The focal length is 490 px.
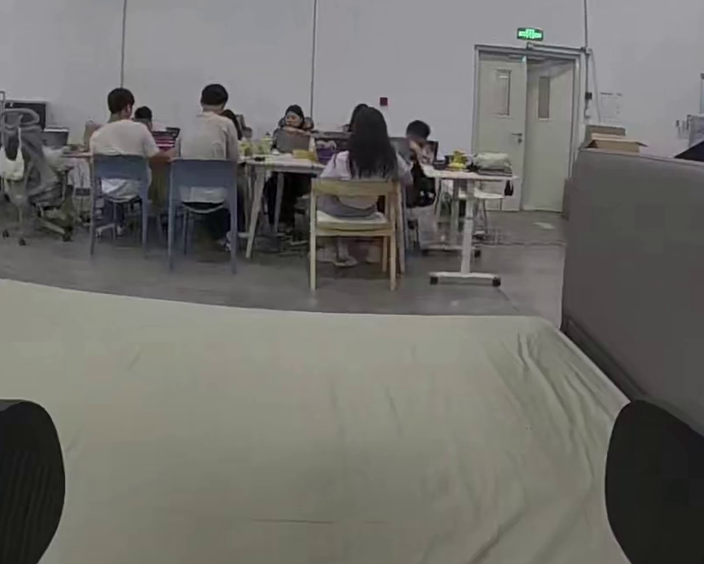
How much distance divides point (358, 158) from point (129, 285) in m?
1.70

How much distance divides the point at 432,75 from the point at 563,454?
569.9cm

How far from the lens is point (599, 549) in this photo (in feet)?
1.94

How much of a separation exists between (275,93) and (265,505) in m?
5.76

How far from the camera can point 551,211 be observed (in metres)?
6.42

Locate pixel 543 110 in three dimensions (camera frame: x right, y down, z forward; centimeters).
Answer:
(262.2, -221.9, 598.4)

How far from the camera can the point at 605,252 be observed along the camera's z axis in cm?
111.6

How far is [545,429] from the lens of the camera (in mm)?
894

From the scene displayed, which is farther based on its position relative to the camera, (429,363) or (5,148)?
(5,148)

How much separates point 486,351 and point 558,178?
5850 mm

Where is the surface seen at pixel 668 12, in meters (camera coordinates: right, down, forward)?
(4.703, -3.617, 5.358)

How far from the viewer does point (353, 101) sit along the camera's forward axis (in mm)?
5780

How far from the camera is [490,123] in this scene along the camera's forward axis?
6.01m

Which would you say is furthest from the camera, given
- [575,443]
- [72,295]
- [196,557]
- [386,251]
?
[386,251]

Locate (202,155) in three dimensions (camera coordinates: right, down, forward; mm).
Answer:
(-1019, -834, 3128)

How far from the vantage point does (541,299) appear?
3.10 metres

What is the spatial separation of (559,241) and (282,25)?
13.716 feet

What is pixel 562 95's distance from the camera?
19.345 feet

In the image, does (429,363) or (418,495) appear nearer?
(418,495)

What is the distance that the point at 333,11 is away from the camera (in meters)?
5.40

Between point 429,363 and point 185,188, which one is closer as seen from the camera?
point 429,363

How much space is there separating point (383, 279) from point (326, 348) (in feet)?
7.32

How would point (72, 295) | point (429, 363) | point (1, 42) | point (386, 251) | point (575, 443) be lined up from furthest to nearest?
point (1, 42) → point (386, 251) → point (72, 295) → point (429, 363) → point (575, 443)
